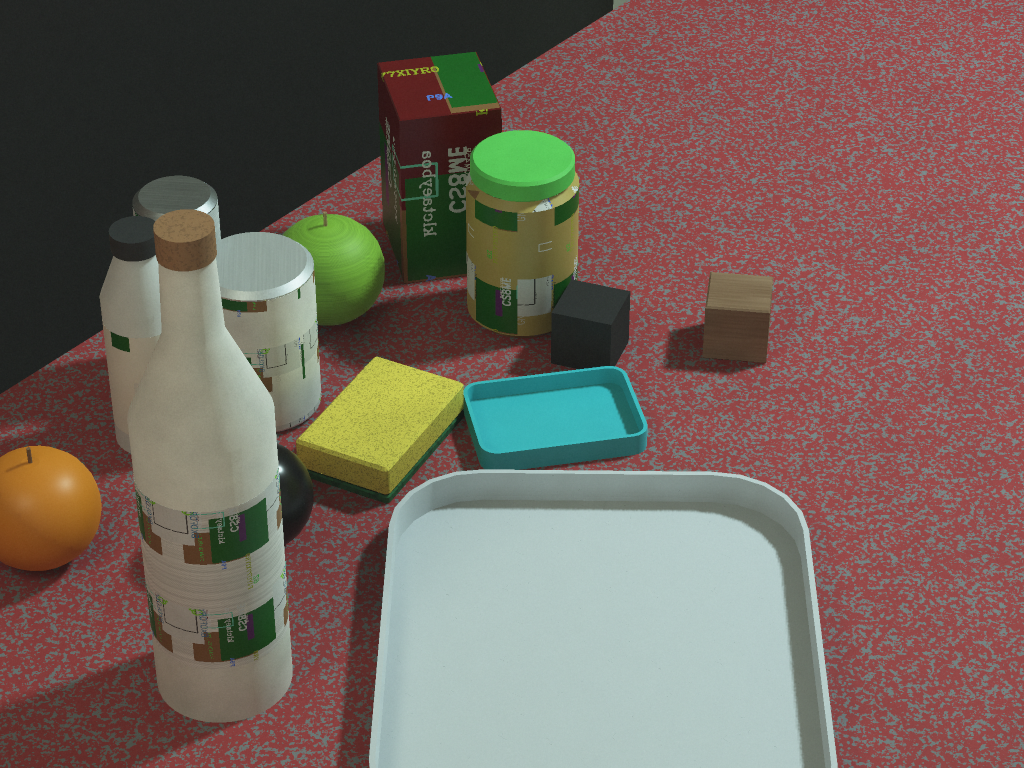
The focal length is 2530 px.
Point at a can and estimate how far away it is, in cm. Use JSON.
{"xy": [274, 318], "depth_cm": 154.5}
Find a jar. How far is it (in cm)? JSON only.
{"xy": [520, 231], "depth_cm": 162.7}
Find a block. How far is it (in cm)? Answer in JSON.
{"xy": [589, 326], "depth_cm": 163.3}
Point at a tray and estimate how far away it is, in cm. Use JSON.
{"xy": [554, 418], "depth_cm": 160.9}
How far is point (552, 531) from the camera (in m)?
1.519
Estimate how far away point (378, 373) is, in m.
1.606
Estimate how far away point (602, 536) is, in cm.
151.5
